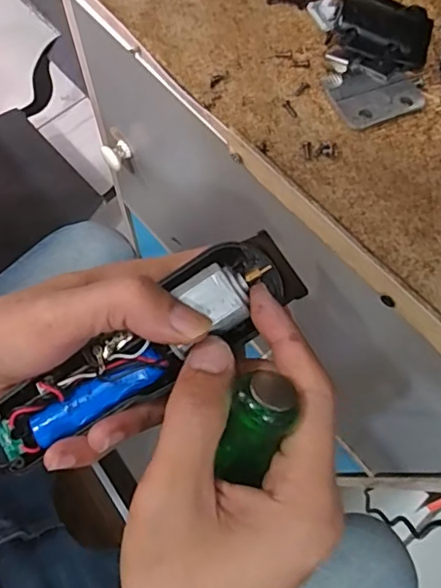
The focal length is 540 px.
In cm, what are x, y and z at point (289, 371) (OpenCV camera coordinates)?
(2.7, 3.0, 21.9)

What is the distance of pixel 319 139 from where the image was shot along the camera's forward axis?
28.4 centimetres

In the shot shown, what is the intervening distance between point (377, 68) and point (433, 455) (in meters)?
0.246

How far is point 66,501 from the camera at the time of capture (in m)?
0.610

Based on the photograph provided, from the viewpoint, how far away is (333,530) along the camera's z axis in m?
0.199

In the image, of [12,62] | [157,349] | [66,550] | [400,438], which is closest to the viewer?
[157,349]

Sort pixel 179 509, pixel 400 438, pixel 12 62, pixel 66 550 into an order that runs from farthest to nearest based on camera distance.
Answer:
pixel 12 62, pixel 66 550, pixel 400 438, pixel 179 509

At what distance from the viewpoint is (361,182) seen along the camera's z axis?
0.277m

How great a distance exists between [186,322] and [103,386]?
0.199 ft

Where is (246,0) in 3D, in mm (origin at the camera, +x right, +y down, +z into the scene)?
(15, -174, 312)

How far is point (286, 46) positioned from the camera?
0.990 ft

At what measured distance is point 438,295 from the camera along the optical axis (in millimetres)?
259

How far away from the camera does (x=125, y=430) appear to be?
24.3 cm

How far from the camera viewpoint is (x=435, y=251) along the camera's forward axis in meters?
0.266

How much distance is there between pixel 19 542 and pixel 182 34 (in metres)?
0.414

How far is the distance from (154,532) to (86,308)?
0.088m

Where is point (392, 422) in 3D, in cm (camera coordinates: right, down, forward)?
(11.7, 8.7, 38.7)

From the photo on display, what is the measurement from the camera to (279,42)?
302mm

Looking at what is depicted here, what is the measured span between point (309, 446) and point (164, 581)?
2.78 inches

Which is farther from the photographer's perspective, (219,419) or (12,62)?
(12,62)

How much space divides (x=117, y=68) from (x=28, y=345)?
113.6 centimetres

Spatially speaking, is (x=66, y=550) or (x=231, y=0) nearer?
(x=231, y=0)

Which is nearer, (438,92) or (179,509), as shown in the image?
(179,509)
